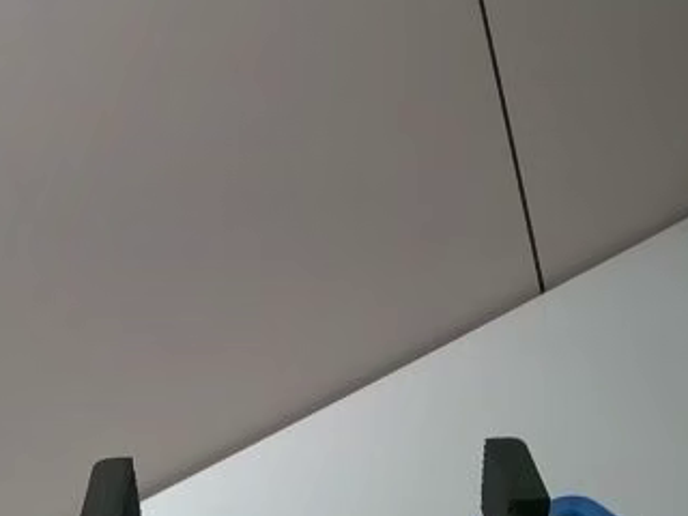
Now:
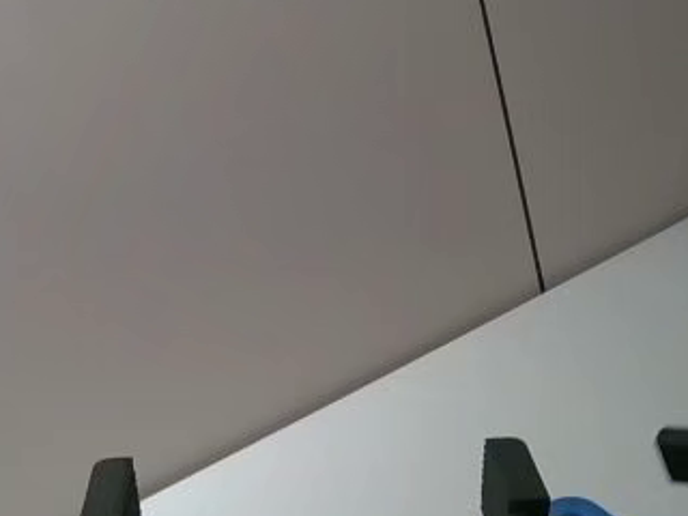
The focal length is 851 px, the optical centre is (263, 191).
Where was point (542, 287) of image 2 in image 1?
[543, 287]
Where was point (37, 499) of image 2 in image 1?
[40, 499]
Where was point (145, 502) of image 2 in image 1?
[146, 501]
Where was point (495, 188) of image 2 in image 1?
[496, 188]
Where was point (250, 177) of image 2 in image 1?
[252, 177]
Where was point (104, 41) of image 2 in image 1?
[106, 43]
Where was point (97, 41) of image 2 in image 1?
[99, 43]
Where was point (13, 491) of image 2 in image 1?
[16, 491]
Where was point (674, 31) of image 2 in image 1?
[674, 31]
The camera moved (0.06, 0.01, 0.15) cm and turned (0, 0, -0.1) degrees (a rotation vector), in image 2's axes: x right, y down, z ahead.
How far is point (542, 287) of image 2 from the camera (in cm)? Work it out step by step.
In image 1: (543, 287)
Lens distortion: small
With the camera's turn undone = (543, 287) rotated by (0, 0, 0.1) degrees = (543, 287)
Disparity in x = 543 - 542 = 1 px, too small to triangulate
Estimated depth ≈ 67.3 cm
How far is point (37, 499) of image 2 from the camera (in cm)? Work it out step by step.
In image 1: (40, 499)
Lens distortion: small
With the camera's turn undone = (40, 499) rotated by (0, 0, 0.1) degrees = (39, 499)
Disparity in x = 39 - 37 = 2 px, too small to triangulate
Estimated depth ≈ 53.8 cm
